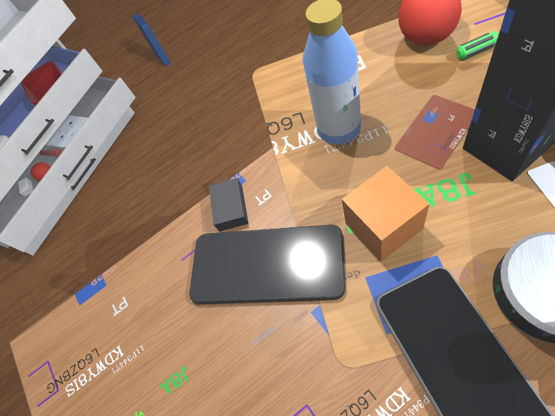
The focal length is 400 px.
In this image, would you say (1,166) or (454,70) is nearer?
(454,70)

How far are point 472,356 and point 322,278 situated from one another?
5.46 inches

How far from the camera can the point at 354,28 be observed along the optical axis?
1870 millimetres

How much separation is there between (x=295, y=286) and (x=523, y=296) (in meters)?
0.19

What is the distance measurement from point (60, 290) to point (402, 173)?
1.55 meters

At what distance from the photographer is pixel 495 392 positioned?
30.6 cm

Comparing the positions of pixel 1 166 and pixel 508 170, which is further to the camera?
pixel 1 166

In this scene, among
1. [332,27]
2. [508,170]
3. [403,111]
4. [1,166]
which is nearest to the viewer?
[332,27]

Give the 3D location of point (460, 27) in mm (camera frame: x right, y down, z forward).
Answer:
(227, -223, 492)

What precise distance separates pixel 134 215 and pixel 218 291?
53.76 inches

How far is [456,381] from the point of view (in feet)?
1.03

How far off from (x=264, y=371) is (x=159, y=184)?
4.747ft

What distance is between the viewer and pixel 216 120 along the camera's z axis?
1794 mm

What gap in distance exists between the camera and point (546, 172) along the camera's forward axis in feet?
1.26

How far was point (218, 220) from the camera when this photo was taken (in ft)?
1.38

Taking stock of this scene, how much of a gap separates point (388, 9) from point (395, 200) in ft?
6.03

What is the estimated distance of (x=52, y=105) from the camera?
4.994 feet

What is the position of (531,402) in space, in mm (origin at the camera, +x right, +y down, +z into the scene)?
(191, 146, 299)

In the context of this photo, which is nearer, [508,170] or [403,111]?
[508,170]

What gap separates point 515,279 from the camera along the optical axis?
31.5 cm

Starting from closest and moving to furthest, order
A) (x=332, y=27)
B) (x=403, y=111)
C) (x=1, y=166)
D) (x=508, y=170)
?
(x=332, y=27)
(x=508, y=170)
(x=403, y=111)
(x=1, y=166)

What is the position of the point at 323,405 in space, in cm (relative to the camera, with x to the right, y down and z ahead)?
(3.9, 16.7, 33.6)

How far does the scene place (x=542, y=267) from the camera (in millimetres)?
315
